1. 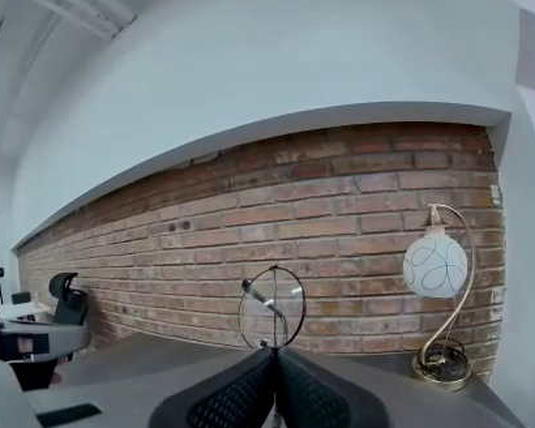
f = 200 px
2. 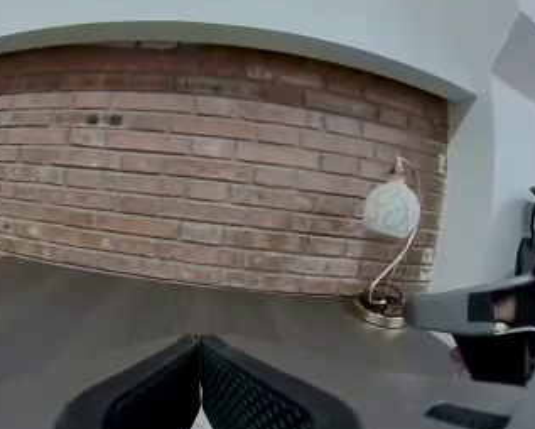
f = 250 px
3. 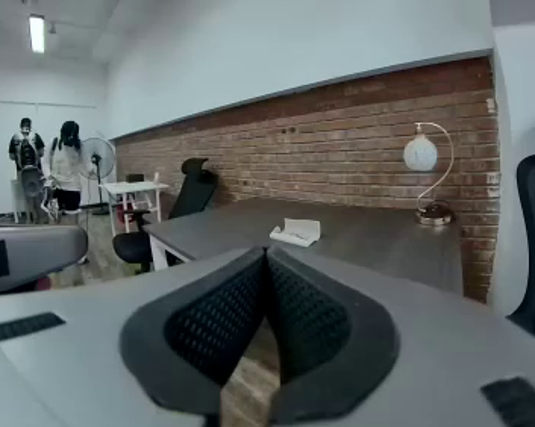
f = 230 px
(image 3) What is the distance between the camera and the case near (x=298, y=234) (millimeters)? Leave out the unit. 894
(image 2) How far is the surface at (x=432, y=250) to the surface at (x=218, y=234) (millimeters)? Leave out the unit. 732
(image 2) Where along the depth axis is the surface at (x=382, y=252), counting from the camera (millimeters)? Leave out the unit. 808
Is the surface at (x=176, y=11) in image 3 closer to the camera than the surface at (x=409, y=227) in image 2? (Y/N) N.
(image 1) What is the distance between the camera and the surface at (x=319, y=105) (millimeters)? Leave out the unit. 470
